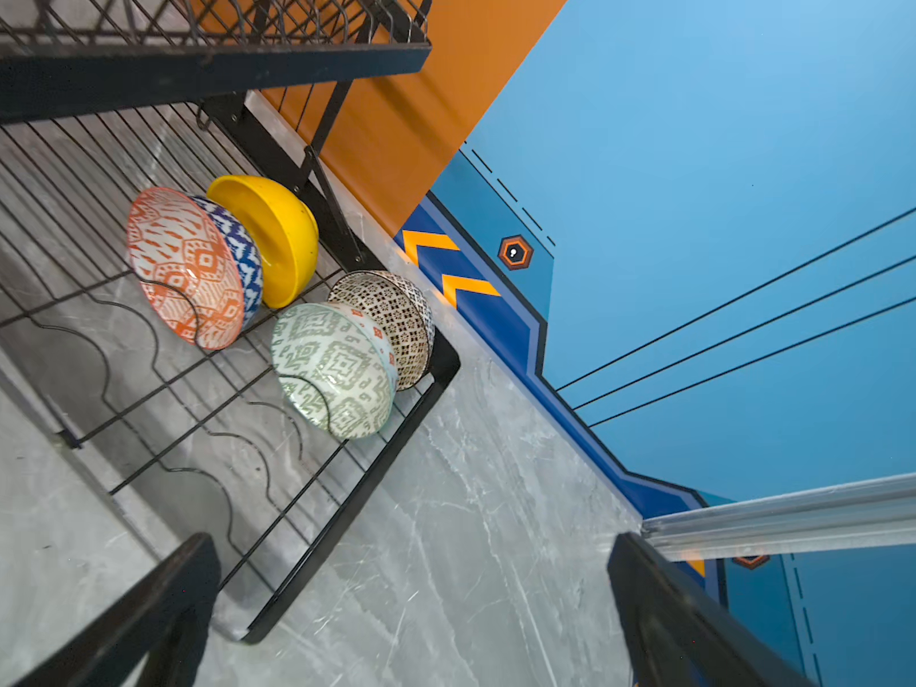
The in-plane displacement between the gripper axis and the yellow bowl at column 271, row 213 amounts to 12 cm left and 3 cm up.
Moving straight along its axis, the tool tip reaches the level of the dish rack at column 172, row 423 after 18 cm.
The scene depth at the yellow bowl is 31 cm.
In the photo, the dish rack at column 172, row 423 is found to the left of the gripper.
